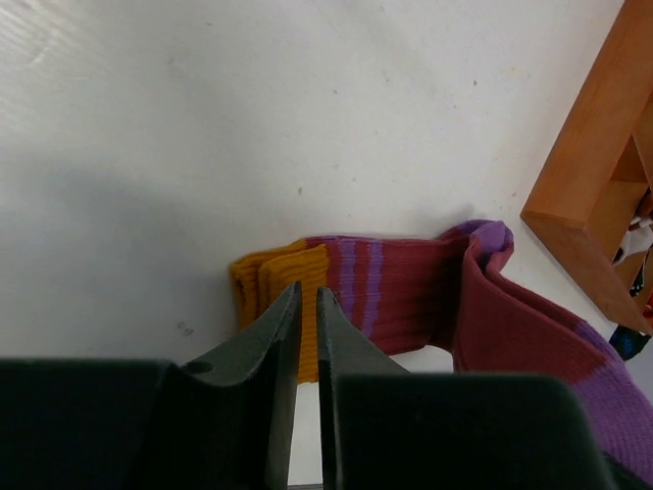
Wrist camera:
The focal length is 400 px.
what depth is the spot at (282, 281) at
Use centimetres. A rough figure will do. 19 centimetres
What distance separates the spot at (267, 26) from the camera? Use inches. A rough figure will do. 7 inches
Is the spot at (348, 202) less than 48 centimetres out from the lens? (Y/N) Y
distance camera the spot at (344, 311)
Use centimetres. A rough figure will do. 22 centimetres
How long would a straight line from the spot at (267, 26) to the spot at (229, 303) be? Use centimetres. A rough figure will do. 12 centimetres
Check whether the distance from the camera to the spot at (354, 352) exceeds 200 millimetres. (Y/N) N
